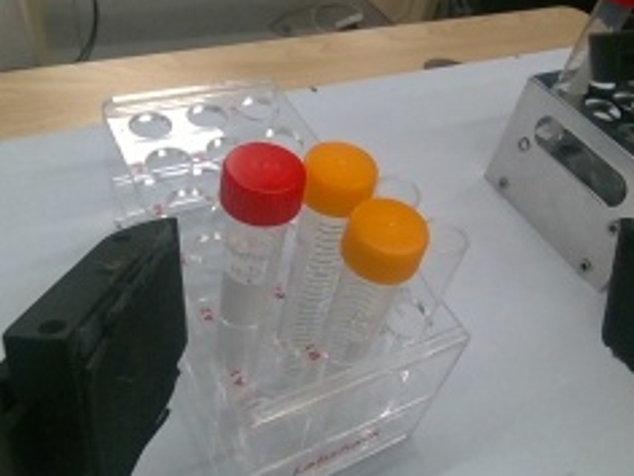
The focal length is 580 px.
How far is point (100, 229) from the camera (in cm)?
28.6
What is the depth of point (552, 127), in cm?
32.4
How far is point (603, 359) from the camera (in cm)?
28.5
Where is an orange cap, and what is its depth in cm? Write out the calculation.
Pixel: (385, 235)
Edge pixels: (369, 280), (400, 203)
Span in the image = sqrt((400 - 369)^2 + (280 - 203)^2) = 83 px
True span: about 2.2 cm
Distance = focal length * true span / span in the image = 580 * 2.2 / 83 = 15.4 cm
